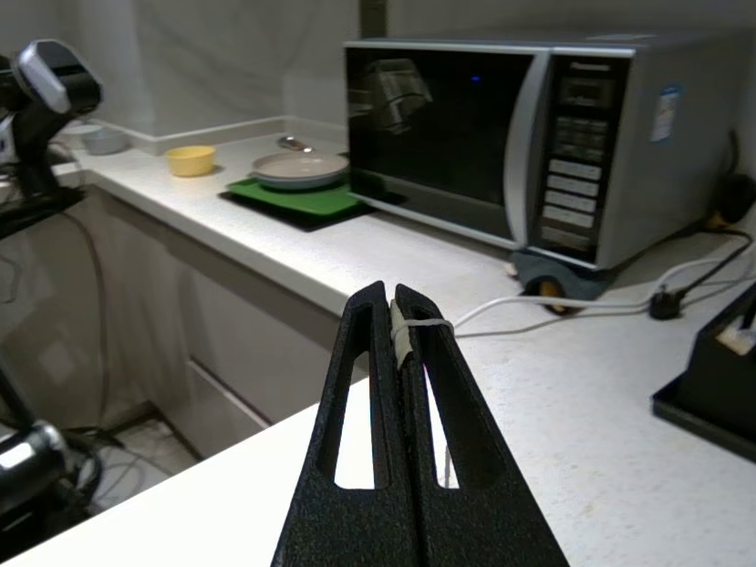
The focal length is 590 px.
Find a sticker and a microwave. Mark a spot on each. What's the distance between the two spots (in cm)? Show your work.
Sticker: pixel (663, 114), depth ≈ 69.3 cm
Microwave: pixel (539, 150), depth ≈ 73.0 cm
Offset across the image ≈ 13.9 cm
Depth offset = 73.0 - 69.3 = 3.7 cm
Straight-line distance = sqrt(offset across the image^2 + depth offset^2) = sqrt(13.9^2 + 3.7^2) = 14.4 cm
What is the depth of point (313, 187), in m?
1.102
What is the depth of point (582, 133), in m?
0.687
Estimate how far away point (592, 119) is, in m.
0.673
